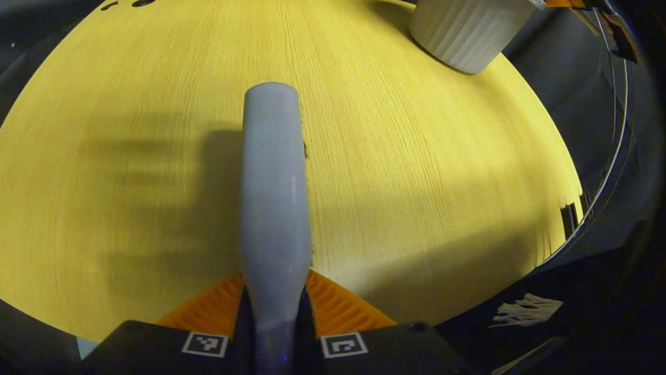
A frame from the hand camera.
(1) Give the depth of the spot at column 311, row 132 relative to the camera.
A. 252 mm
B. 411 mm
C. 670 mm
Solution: A.
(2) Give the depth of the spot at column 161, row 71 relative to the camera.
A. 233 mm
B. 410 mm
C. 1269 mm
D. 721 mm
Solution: A.
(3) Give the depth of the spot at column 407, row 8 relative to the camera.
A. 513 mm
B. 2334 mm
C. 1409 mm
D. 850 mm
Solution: A.
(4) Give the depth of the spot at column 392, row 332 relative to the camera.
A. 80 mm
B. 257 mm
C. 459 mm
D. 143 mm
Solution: A.
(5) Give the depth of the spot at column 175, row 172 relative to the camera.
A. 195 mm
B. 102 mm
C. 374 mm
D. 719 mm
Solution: A.
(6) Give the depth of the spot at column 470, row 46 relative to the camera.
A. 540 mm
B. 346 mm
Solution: B.
